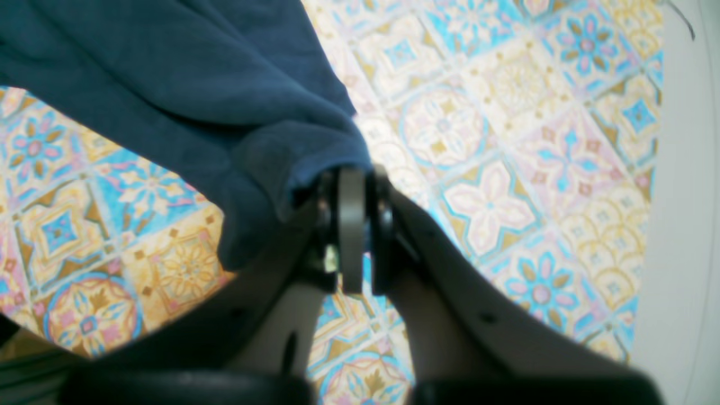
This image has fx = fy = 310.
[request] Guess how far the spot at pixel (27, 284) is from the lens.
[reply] approx. 0.263m
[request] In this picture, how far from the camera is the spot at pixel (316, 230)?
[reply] approx. 0.087m
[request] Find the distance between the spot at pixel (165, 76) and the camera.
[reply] approx. 0.232m
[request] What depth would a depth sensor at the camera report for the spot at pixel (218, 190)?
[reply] approx. 0.253m
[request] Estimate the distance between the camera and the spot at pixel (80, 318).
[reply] approx. 0.259m
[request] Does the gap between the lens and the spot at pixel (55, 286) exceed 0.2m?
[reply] yes
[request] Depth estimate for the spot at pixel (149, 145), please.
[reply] approx. 0.261m
